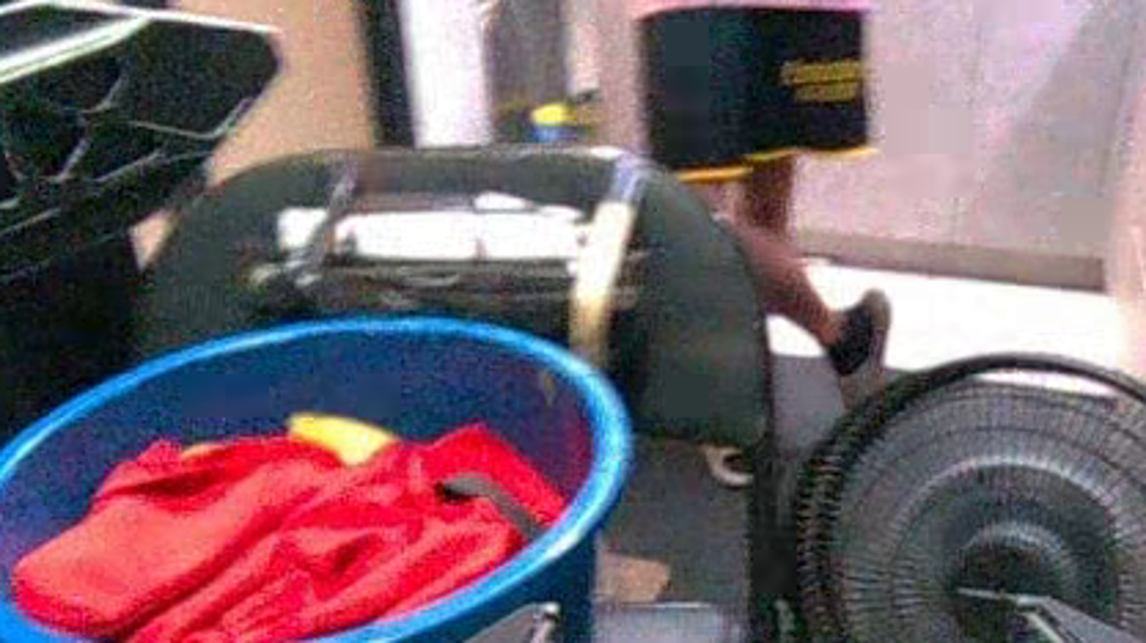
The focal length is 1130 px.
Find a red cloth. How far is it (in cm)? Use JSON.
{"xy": [254, 539], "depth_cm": 56.9}
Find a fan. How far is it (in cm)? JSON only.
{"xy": [998, 476], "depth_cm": 77.2}
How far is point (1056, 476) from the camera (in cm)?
75.0
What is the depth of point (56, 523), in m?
0.571
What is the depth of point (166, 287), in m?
0.746
